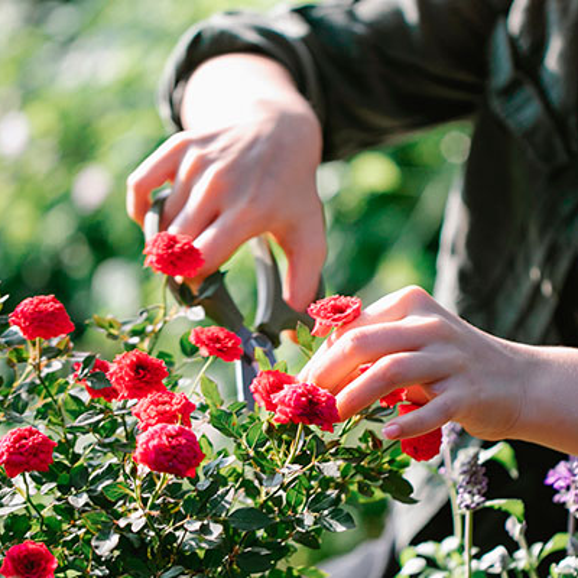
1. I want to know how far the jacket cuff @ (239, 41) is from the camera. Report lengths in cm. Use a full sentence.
Along the camera's viewing axis, the jacket cuff @ (239, 41) is 117.1cm out.
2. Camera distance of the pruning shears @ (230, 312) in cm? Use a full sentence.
The camera sees the pruning shears @ (230, 312) at a depth of 98.0cm.
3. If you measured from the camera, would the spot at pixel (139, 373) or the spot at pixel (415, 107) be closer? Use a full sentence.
Between the spot at pixel (139, 373) and the spot at pixel (415, 107), the one more in the foreground is the spot at pixel (139, 373).
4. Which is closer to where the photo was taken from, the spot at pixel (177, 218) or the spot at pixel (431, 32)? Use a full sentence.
Of the spot at pixel (431, 32) and the spot at pixel (177, 218), the one nearer the lens is the spot at pixel (177, 218).
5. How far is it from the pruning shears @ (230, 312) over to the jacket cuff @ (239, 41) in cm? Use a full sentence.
A straight line from the pruning shears @ (230, 312) to the jacket cuff @ (239, 41) would be 26.4cm long.
